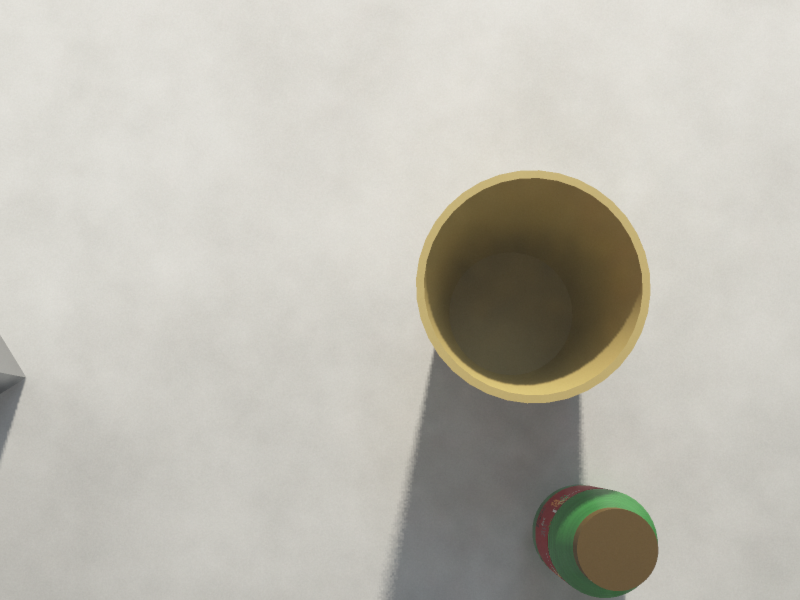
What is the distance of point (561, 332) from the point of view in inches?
25.53

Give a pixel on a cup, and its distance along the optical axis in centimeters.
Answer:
(533, 286), 65.1 centimeters

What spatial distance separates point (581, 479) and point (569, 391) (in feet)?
0.40

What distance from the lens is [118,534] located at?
0.64 m

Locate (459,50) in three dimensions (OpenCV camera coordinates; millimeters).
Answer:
(28, -116, 666)

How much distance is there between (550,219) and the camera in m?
0.59

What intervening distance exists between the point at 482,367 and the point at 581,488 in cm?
7.9

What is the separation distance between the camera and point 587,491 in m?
0.57

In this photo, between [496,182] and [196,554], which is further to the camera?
[196,554]

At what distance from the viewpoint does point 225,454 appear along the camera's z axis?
64.7cm

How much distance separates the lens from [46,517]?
2.113 ft

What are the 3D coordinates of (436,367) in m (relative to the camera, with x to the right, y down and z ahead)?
(0.017, 0.031, 0.651)

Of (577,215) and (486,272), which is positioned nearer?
(577,215)

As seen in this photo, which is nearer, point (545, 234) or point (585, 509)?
point (585, 509)

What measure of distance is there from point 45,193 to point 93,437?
0.11 meters

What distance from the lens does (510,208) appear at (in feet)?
1.91

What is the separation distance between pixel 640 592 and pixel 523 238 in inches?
6.55

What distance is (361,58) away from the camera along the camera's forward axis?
0.67 meters
